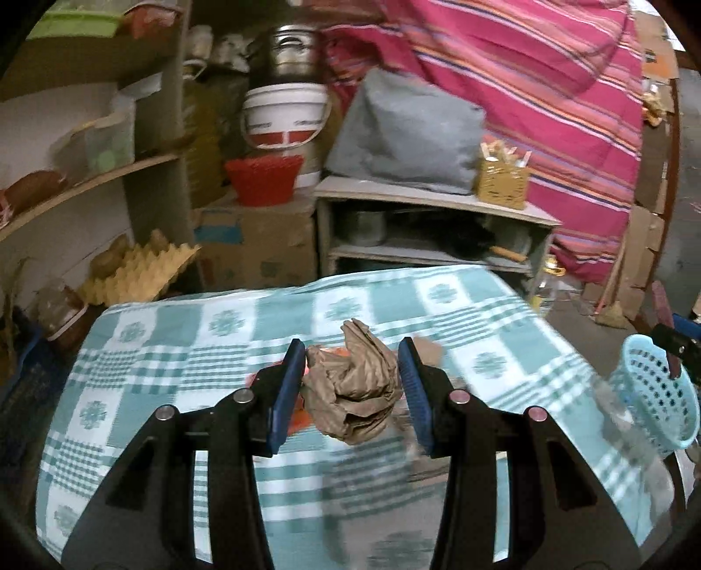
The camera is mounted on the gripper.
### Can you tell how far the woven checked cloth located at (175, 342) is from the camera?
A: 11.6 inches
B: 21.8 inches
A

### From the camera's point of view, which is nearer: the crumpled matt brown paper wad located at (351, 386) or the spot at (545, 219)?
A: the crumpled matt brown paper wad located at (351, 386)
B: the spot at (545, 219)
A

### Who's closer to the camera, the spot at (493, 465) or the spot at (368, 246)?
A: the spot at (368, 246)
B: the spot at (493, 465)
B

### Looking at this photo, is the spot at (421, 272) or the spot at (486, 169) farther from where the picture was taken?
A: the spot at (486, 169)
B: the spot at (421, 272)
A

